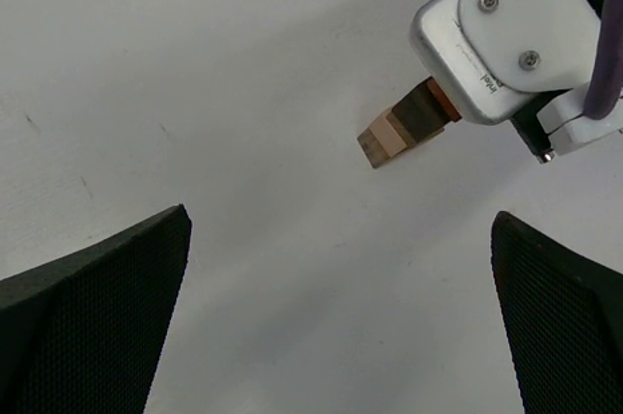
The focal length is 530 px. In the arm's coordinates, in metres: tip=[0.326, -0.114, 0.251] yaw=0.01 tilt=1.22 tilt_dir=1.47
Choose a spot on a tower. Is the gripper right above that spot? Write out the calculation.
Tower: at (400, 131)
Going straight down, the gripper lands at: (249, 284)
Offset right in the image ≈ 0.089 m
Offset up in the image ≈ 0.102 m
Image right, in the arm's axes = (cos(yaw), sin(yaw)) = (cos(0.01), sin(0.01)) = (1.000, 0.010)
Image up, in the arm's axes = (-sin(yaw), cos(yaw)) = (-0.010, 1.000)
Move = offset right * image right + offset up * image up = 0.089 * (1.000, 0.010) + 0.102 * (-0.010, 1.000) = (0.088, 0.103) m
Goal = tip + move = (0.326, -0.114) + (0.088, 0.103) = (0.414, -0.011) m
Distance to move = sqrt(0.088^2 + 0.103^2) = 0.135 m
Lined up (within 0.02 m)? 0.135 >= 0.02, so no
